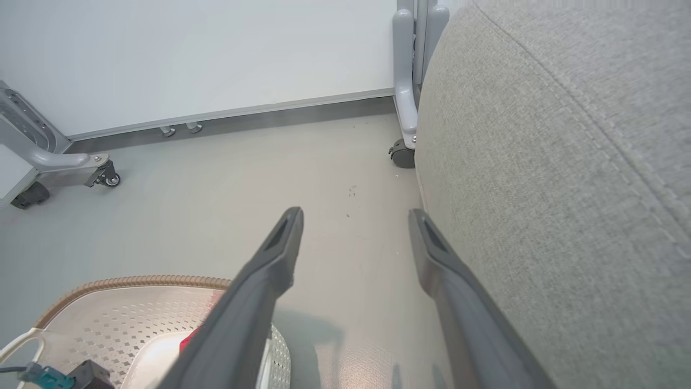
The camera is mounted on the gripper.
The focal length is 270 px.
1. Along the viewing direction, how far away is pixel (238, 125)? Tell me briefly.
76.9 centimeters from the camera.
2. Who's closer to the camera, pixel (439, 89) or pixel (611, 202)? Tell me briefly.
It looks like pixel (611, 202) is nearer.
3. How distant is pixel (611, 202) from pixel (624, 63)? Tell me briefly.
Straight line: 7.8 centimeters.
